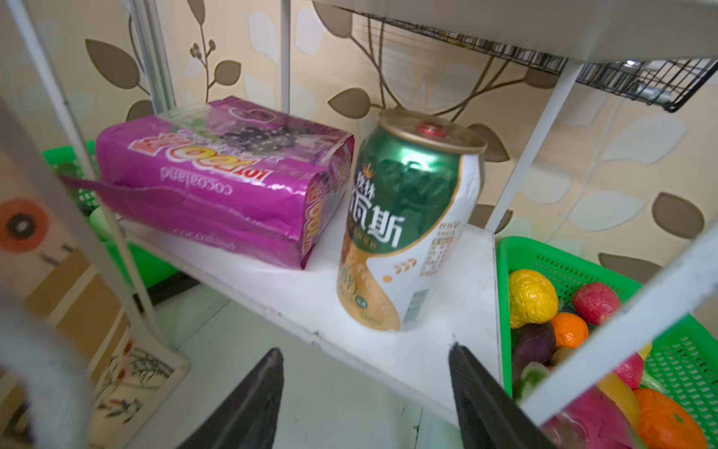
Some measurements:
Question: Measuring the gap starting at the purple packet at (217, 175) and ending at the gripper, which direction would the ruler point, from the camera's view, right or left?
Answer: right

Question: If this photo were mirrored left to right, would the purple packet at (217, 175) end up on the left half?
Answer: no

